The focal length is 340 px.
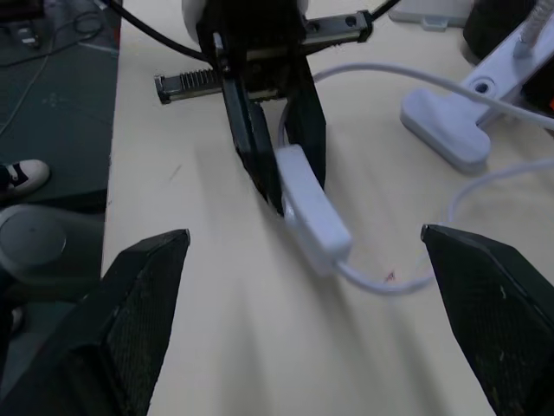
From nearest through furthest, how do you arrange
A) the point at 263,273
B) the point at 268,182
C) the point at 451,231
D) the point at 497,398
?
the point at 497,398 < the point at 451,231 < the point at 268,182 < the point at 263,273

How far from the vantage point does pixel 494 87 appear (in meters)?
0.23

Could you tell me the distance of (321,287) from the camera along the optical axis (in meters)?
0.20

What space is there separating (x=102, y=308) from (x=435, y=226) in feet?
0.29

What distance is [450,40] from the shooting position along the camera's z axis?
1.073 ft

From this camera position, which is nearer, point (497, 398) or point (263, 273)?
point (497, 398)

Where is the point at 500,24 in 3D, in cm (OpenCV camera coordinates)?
(19.4, -15.5, 28.7)

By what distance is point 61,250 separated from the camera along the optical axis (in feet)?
1.09

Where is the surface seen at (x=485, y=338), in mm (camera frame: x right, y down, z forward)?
(46, 28, 73)

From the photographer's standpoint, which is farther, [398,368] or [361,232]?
[361,232]

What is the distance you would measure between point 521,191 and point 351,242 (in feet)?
0.61

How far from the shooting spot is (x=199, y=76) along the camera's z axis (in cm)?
18.1

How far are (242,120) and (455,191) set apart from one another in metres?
0.17

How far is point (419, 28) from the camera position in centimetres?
33.6

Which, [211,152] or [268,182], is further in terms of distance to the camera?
[211,152]

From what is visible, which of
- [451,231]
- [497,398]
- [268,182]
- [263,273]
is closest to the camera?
[497,398]

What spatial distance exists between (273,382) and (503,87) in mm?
242

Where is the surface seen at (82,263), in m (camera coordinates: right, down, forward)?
(-0.195, 0.057, 0.348)

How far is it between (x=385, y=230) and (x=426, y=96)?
0.11 meters

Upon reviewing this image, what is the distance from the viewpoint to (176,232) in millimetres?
97

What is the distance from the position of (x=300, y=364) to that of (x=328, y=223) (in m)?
0.09

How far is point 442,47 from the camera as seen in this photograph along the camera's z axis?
32.2 cm

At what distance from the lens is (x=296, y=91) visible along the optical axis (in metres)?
0.17
